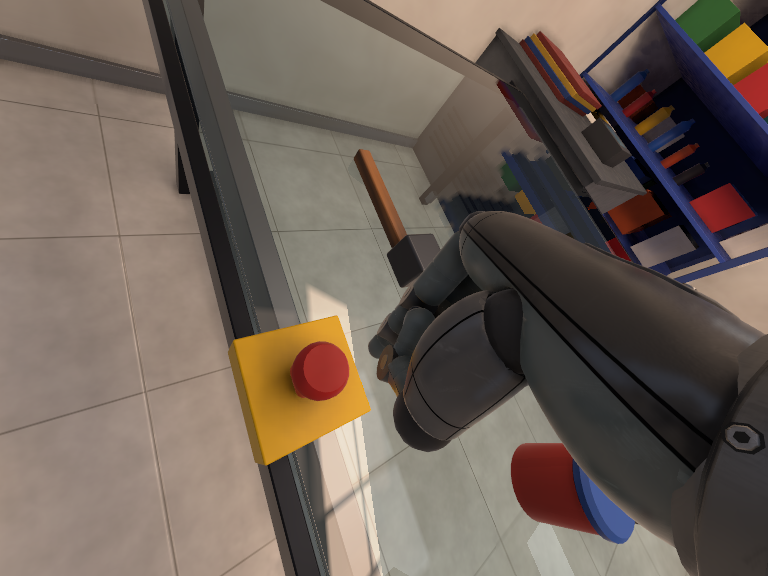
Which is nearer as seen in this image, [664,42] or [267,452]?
[267,452]

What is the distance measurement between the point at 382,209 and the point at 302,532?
0.430 m

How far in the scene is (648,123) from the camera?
7.829ft

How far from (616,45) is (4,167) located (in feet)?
11.398

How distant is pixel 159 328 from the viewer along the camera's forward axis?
0.943 metres

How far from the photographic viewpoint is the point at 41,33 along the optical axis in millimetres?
1015

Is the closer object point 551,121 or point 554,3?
point 551,121

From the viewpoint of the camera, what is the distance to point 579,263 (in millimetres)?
75

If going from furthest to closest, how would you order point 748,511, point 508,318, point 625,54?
point 625,54 → point 508,318 → point 748,511

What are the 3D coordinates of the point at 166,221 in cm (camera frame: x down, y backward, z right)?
(-25.5, -109.1, -83.5)

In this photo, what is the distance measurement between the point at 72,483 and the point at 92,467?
0.138 feet

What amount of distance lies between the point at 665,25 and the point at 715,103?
0.865 meters

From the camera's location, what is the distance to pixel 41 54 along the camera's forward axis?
104.9cm

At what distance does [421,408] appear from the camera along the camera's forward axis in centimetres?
10.2

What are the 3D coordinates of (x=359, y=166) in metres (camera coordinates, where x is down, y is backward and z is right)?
(-0.221, -0.517, -0.044)

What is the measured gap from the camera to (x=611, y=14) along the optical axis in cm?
185.8

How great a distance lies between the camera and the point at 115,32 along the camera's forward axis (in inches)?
42.61

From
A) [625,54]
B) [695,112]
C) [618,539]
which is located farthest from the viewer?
[695,112]

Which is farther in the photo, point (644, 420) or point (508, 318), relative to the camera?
point (508, 318)

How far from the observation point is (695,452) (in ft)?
0.145

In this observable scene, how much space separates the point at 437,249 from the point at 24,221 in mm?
1272

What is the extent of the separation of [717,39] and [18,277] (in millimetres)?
4142

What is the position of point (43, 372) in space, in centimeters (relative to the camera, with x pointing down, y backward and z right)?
(22.8, -76.8, -92.0)
